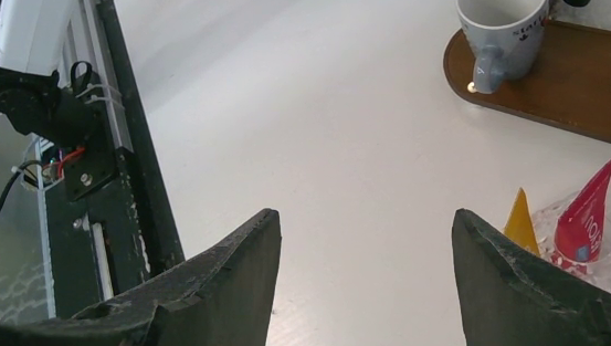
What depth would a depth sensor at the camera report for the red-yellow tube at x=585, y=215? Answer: 9.4 inches
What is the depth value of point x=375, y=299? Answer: 15.9 inches
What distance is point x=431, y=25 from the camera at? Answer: 19.5 inches
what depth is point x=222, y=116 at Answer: 22.6 inches
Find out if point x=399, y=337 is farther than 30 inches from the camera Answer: no
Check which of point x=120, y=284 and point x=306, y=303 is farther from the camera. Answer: point x=120, y=284
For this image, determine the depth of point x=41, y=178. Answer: 26.0 inches
